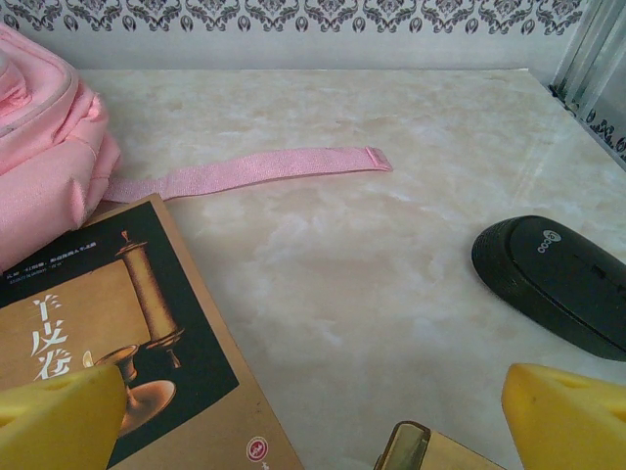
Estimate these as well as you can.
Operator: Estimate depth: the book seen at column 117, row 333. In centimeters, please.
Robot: The book seen at column 117, row 333 sits about 17.5 cm away.
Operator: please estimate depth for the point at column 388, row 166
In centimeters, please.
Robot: I'd say 29.6 cm.
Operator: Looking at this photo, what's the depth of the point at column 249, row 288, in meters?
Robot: It's roughly 0.215 m from the lens.
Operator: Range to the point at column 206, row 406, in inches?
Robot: 5.8 in.
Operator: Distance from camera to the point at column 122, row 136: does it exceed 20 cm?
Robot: Yes
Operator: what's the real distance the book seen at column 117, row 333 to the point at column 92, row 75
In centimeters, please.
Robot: They're about 34.0 cm apart.
